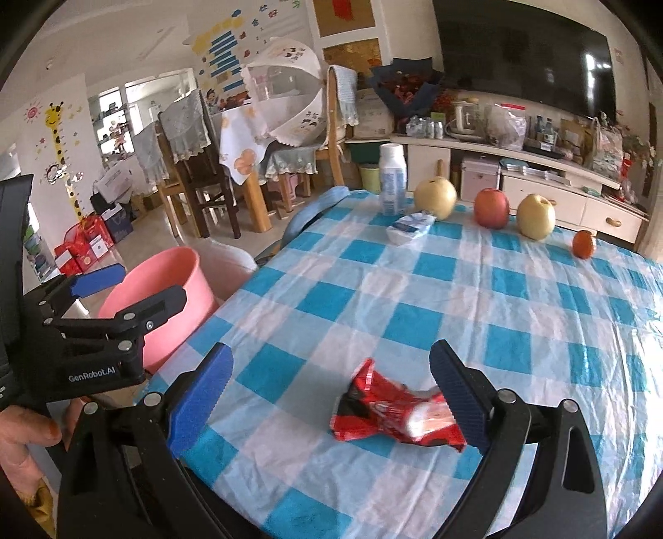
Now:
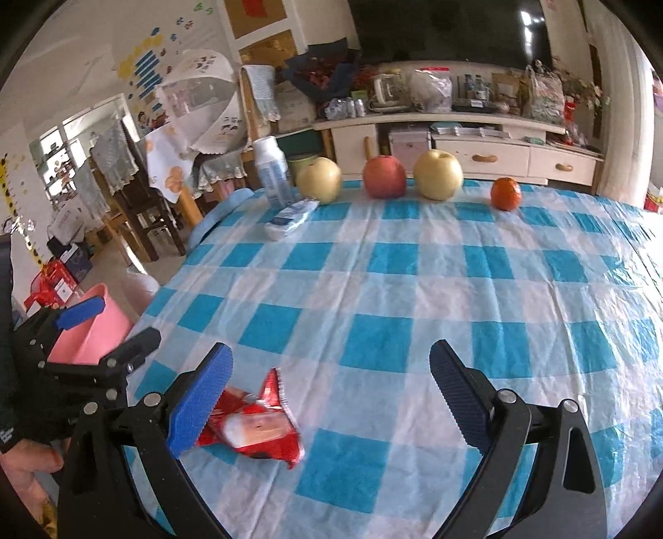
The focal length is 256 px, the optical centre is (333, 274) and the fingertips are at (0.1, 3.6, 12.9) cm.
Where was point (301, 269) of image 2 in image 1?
[433, 277]
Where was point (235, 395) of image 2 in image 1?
[394, 387]
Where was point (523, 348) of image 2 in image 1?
[598, 366]
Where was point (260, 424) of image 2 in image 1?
[439, 413]
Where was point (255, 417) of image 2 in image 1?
[439, 405]
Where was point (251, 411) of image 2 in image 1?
[437, 400]
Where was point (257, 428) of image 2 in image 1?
[435, 416]
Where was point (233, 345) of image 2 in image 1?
[375, 339]
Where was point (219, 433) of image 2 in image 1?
[398, 424]
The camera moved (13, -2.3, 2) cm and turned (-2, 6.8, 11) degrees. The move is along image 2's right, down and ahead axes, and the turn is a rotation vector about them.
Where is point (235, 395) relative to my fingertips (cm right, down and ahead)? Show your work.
Match in image 1: (394, 387)
Lens distortion: too large to triangulate
Estimated depth ~ 18.7 cm
Right of the camera ~ -8.3 cm
Down from the camera ~ 10.2 cm
From the fingertips = (right, down, depth) - fingertips = (-8.3, 10.2, 18.7) - (0.1, 3.6, 12.9) = (-8.4, 6.6, 5.8) cm
If I closed now, would that point be between the fingertips? no
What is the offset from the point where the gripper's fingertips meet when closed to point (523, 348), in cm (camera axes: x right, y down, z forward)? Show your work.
Match in image 1: (598, 366)
Lens distortion: too large to triangulate
Estimated depth ~ 17.0 cm
Right of the camera ~ 16.6 cm
Down from the camera ~ 6.4 cm
From the fingertips = (right, down, depth) - fingertips = (16.6, 6.4, 17.0) - (0.1, 3.6, 12.9) = (16.5, 2.8, 4.1) cm
If I closed now, would that point be between the fingertips? no
